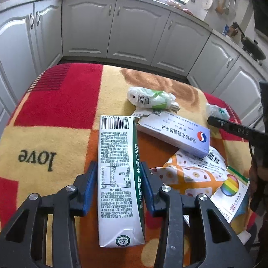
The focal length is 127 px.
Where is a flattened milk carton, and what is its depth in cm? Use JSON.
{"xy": [118, 175], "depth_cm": 10.1}
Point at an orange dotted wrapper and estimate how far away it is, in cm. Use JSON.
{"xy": [187, 177], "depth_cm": 11.2}
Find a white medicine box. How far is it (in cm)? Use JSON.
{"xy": [176, 134], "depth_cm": 15.7}
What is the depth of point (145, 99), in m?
0.162
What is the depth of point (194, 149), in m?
0.149
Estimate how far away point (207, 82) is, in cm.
88.9
